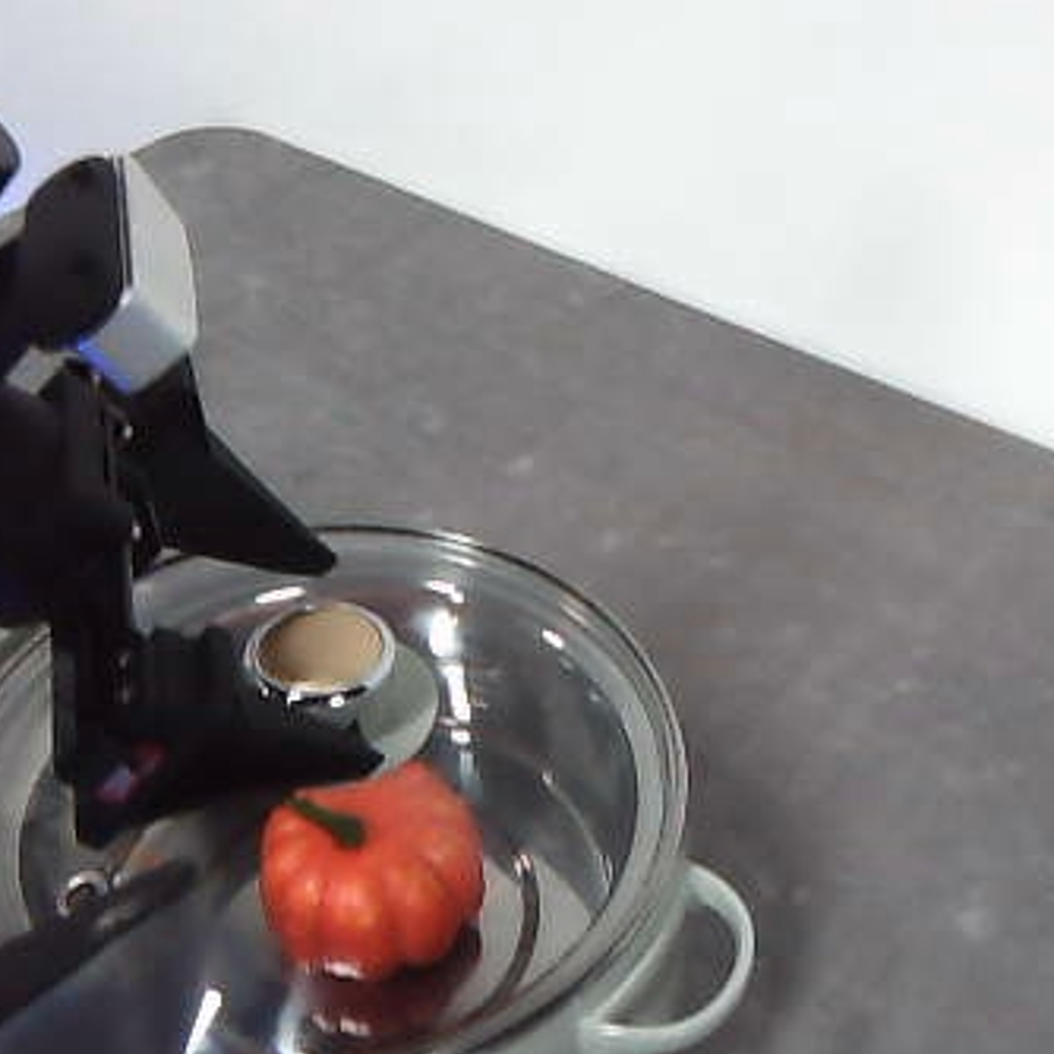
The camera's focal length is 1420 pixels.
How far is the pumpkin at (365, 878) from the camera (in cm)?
48.8
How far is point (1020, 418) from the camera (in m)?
0.880
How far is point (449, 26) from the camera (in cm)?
92.6
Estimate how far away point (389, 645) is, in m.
0.454
